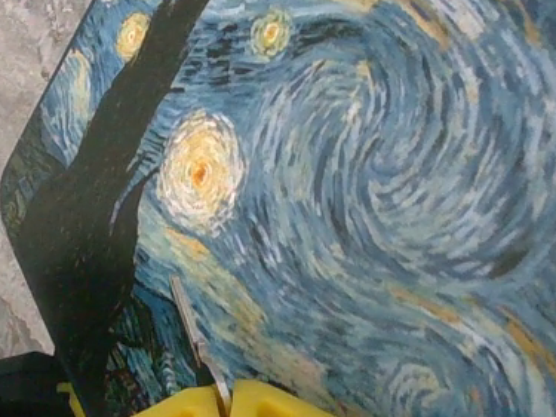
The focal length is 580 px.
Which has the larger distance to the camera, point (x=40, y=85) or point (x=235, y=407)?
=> point (x=40, y=85)
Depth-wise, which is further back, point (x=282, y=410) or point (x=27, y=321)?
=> point (x=27, y=321)
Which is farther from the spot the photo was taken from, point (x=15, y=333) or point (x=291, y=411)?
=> point (x=15, y=333)
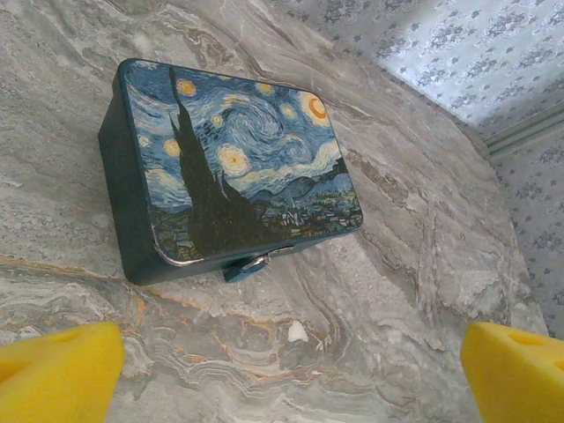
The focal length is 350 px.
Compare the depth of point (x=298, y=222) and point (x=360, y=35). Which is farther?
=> point (x=360, y=35)
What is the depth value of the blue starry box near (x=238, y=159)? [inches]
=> 8.9
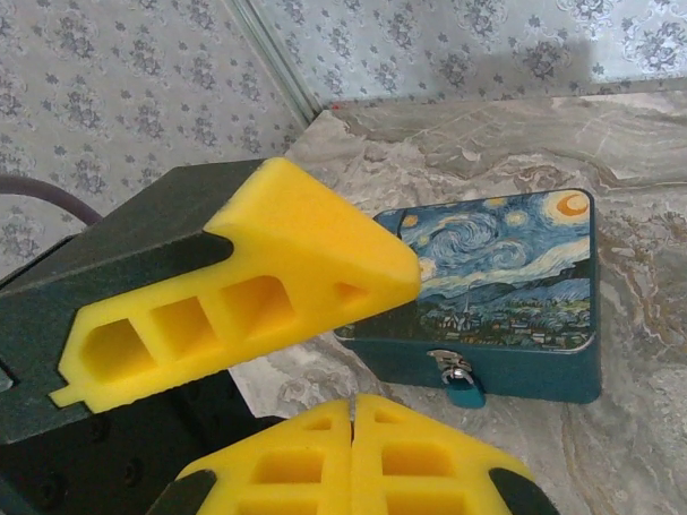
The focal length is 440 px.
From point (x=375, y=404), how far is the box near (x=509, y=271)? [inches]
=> 8.9
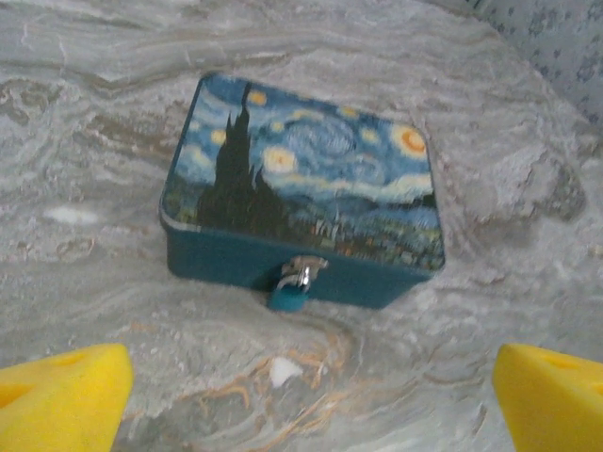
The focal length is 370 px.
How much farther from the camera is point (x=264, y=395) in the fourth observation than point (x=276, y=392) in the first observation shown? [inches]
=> 5.6
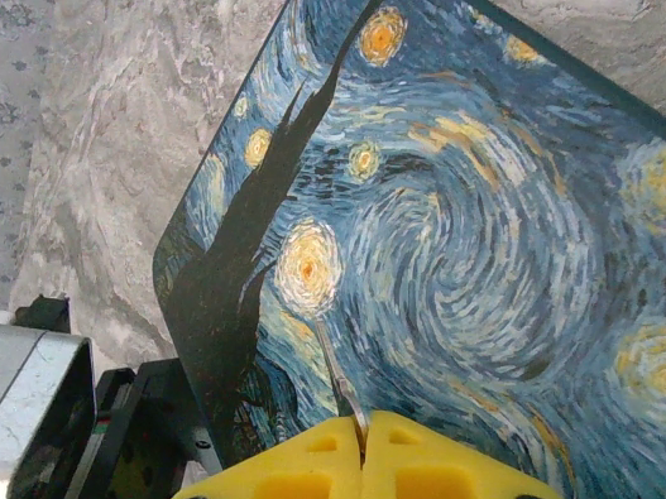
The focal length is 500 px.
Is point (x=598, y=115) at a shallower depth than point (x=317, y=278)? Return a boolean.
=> True
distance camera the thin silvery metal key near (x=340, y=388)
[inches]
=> 4.4
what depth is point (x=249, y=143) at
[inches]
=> 5.9
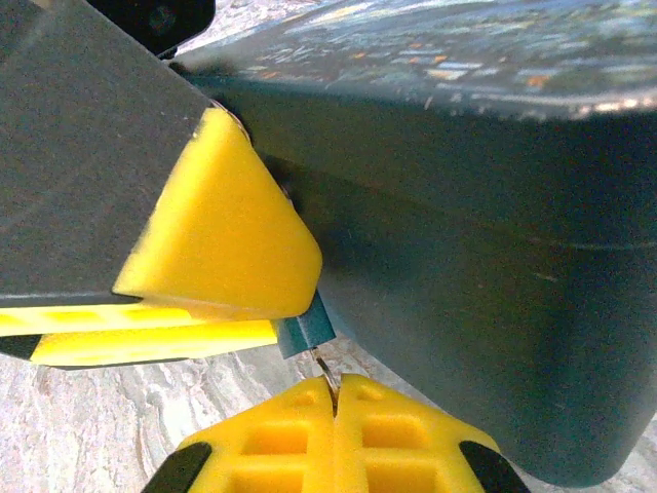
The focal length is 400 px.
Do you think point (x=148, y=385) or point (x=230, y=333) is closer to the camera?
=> point (x=230, y=333)
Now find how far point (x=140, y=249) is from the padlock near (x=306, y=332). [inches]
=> 1.5
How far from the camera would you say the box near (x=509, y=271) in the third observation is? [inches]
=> 11.3
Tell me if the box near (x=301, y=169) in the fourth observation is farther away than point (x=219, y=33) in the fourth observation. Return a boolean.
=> False
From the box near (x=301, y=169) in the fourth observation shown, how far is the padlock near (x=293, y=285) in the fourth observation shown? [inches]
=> 3.0
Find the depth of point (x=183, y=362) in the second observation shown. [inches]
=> 9.3
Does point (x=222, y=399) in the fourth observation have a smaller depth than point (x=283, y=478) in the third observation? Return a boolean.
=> False
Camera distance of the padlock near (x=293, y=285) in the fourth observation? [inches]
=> 9.7
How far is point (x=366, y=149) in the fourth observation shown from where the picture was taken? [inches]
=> 10.4
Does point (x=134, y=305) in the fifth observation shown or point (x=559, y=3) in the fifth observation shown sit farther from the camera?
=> point (x=134, y=305) in the fifth observation shown
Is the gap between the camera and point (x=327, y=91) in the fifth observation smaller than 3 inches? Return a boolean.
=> False
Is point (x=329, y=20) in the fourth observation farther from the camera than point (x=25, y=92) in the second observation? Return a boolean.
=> True
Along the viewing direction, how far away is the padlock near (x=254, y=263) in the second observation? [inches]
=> 9.9
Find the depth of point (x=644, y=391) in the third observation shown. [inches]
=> 10.8
